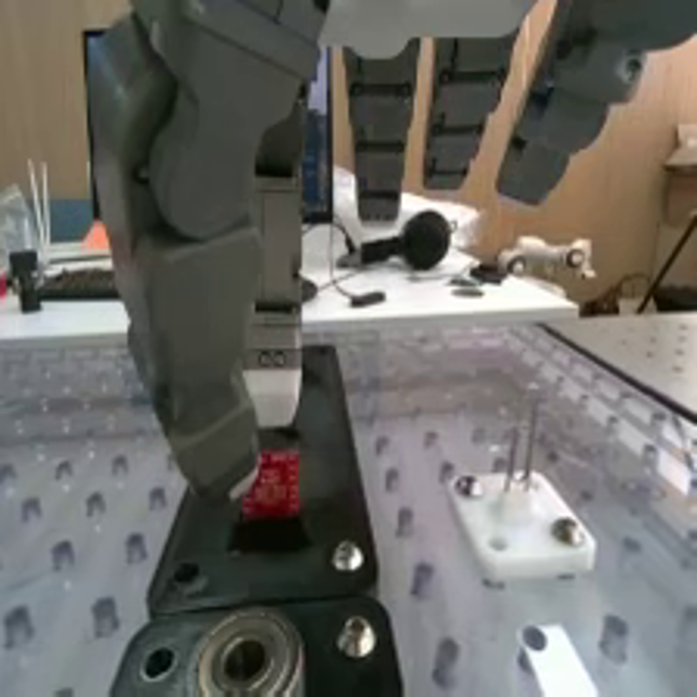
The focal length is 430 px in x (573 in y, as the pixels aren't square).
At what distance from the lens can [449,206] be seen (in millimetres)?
1113

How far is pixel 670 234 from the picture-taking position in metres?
2.742

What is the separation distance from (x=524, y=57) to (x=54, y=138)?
2751 mm

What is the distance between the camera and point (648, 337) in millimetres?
340

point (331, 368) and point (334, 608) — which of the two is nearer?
point (334, 608)

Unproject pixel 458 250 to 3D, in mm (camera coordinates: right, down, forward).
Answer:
(287, -197, 1156)

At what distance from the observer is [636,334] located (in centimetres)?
34.7

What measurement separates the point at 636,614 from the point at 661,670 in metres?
0.015

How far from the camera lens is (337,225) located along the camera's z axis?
1.028 m

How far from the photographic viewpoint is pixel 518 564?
0.135 meters

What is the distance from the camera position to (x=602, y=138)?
263.8 cm

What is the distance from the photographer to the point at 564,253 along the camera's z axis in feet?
8.035

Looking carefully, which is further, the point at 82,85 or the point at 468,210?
the point at 82,85

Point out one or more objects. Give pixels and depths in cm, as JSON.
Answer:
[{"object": "small red pcb board", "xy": [272, 486], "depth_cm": 14.2}, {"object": "black fixture", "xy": [318, 437], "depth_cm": 19.7}]

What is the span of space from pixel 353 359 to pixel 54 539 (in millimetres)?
193

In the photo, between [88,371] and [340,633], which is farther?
[88,371]

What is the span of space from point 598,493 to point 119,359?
1.017 feet

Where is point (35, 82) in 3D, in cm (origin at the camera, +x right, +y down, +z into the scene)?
(-179.0, -112.6, 238.9)
